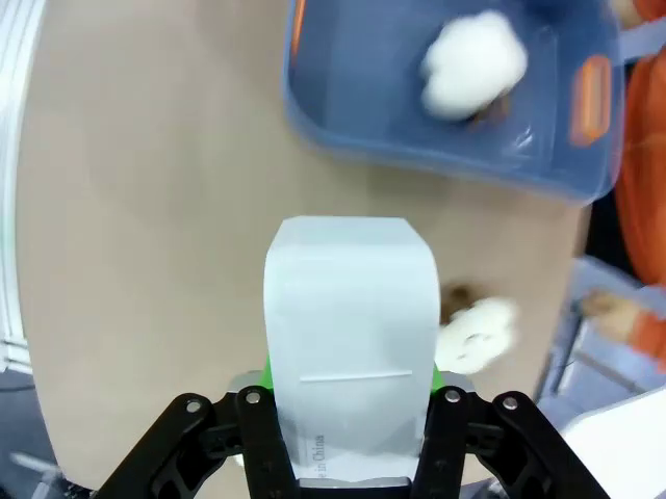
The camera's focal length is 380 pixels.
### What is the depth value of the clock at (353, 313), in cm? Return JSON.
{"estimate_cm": 9}

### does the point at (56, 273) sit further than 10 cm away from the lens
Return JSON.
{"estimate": true}

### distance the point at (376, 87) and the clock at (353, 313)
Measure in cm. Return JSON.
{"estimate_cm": 24}

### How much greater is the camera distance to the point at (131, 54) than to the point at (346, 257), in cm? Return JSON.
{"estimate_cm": 15}

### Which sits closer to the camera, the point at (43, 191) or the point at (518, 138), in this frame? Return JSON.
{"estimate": "point at (43, 191)"}

